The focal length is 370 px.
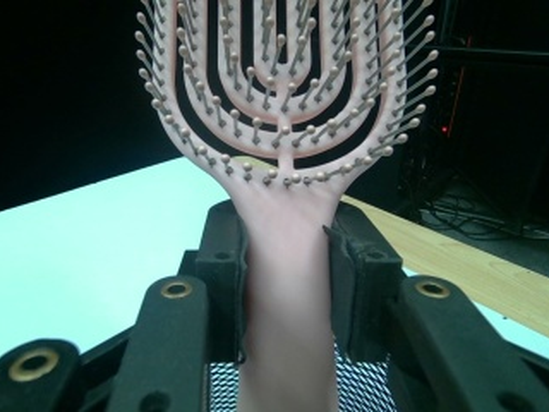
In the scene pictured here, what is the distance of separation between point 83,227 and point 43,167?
0.301 meters

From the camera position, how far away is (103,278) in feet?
0.927

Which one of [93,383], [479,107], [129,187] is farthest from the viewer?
[479,107]

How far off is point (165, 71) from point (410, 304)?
0.244 feet

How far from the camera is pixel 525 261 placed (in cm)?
146.4

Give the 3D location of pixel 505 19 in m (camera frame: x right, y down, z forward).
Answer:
(0.812, -0.658, 1.364)

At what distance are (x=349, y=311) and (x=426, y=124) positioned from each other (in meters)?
1.783

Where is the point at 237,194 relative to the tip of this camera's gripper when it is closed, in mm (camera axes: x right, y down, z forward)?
(-10, -9, -20)

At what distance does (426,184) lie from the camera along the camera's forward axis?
178.7cm

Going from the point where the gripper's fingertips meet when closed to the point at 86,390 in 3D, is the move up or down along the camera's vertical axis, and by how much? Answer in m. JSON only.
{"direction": "down", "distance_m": 0.023}

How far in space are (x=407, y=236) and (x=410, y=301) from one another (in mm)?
318

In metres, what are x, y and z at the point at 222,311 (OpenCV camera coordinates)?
(-0.011, 0.021, 0.075)

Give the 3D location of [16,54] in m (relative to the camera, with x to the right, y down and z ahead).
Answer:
(-0.362, -0.214, 0.497)

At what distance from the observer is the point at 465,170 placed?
1785 mm

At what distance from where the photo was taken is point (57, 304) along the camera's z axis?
0.257m

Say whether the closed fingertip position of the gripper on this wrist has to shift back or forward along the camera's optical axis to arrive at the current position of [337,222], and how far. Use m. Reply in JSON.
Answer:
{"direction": "back", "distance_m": 0.019}

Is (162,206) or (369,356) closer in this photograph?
(369,356)

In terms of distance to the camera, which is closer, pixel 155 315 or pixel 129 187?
pixel 155 315

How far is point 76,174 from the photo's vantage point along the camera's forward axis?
1.992 feet

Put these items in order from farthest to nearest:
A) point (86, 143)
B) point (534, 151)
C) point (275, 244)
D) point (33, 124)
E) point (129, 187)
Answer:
point (534, 151) > point (86, 143) > point (33, 124) > point (129, 187) > point (275, 244)

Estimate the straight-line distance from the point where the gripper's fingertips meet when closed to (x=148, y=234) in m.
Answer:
0.257

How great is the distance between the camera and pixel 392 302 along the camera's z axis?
0.075m

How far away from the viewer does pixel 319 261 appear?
0.299 ft

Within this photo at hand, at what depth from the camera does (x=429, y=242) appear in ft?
1.181

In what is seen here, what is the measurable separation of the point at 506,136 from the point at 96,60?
1.486 metres

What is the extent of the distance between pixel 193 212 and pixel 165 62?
0.296 m

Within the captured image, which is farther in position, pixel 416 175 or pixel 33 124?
pixel 416 175
